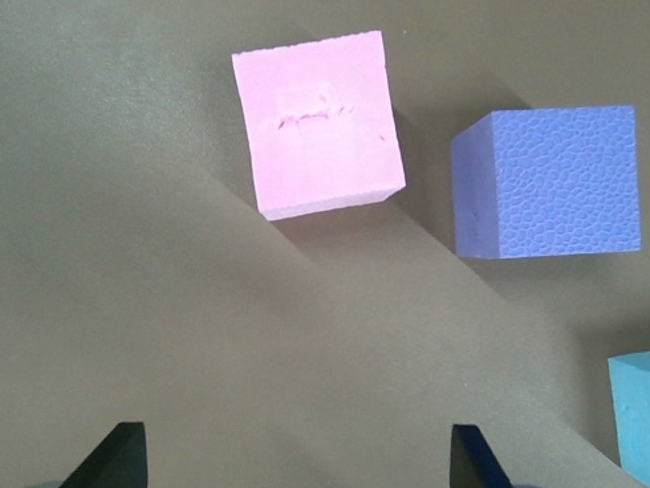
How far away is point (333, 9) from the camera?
26.5 centimetres

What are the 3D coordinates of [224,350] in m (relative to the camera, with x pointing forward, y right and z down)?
(0.260, -0.051, 0.054)

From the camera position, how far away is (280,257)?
0.861 feet

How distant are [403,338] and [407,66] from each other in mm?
140

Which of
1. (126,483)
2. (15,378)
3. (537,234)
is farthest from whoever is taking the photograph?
(15,378)

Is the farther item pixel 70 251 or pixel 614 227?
pixel 70 251

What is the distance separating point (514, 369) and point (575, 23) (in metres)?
0.186

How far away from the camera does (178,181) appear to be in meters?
0.260

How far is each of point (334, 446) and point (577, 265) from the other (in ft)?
0.523

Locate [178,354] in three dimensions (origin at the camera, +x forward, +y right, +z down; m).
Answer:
(0.259, -0.074, 0.056)

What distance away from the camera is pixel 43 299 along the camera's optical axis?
0.256 m

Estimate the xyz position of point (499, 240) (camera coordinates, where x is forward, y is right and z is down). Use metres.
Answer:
(0.208, 0.071, -0.001)

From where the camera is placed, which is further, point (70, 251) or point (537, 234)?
point (70, 251)

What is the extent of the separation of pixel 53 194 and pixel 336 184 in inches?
5.85

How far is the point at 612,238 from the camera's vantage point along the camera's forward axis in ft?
0.687

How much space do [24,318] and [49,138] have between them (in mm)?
91

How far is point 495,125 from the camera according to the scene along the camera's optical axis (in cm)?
21.0

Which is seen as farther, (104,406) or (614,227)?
(104,406)

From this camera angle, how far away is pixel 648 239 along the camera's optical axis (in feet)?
0.893

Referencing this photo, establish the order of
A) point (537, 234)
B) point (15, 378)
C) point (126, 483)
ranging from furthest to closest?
point (15, 378) → point (537, 234) → point (126, 483)

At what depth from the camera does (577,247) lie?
20.9 cm

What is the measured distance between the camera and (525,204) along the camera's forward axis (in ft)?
0.681

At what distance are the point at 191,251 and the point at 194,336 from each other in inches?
1.69
